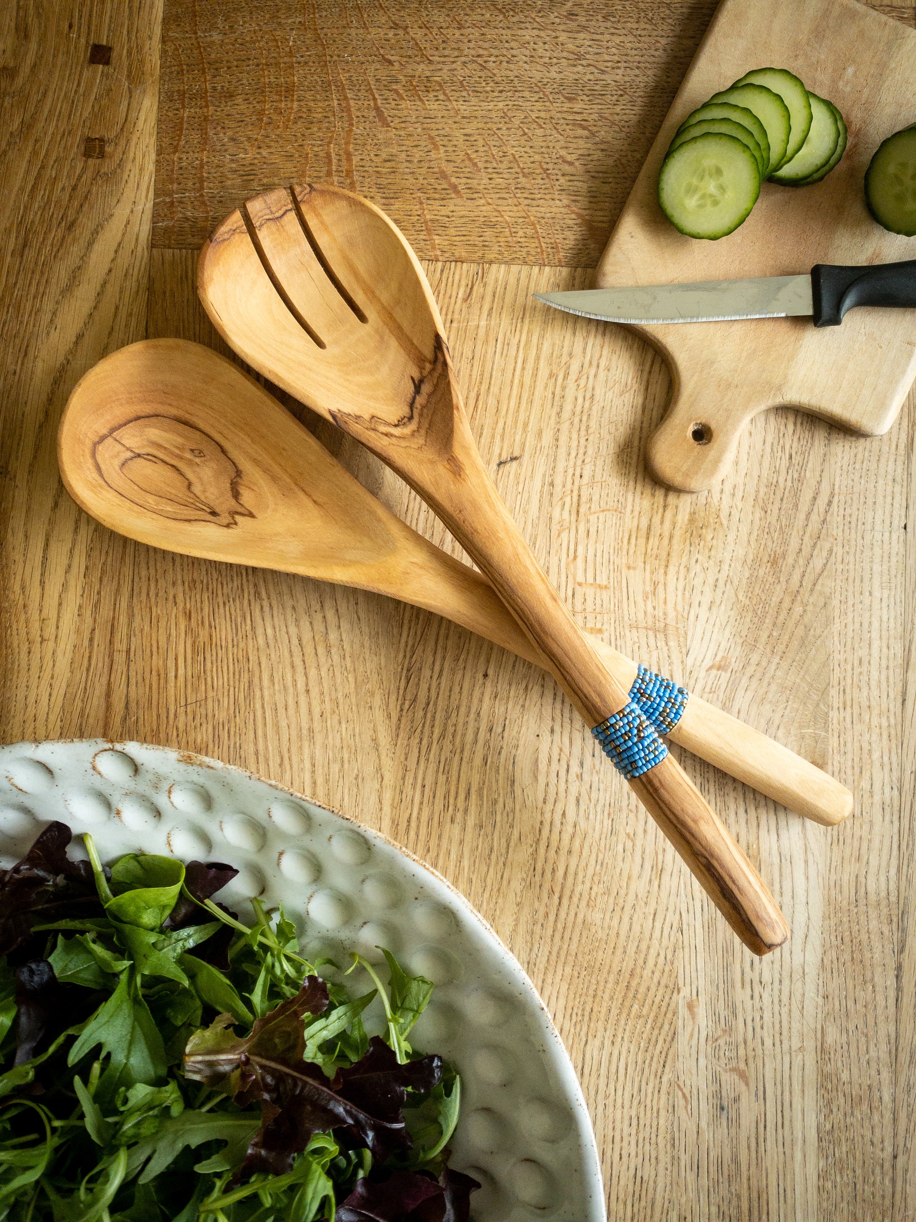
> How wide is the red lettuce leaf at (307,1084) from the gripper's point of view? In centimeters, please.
About 5.7 cm.
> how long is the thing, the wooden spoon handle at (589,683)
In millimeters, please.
About 205 mm.
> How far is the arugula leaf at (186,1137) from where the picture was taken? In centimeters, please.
About 31.5 cm.
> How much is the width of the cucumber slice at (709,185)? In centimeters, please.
About 3.9 cm.
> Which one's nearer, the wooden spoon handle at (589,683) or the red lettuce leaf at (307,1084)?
The red lettuce leaf.
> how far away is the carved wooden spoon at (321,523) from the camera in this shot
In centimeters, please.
About 39.4 cm.
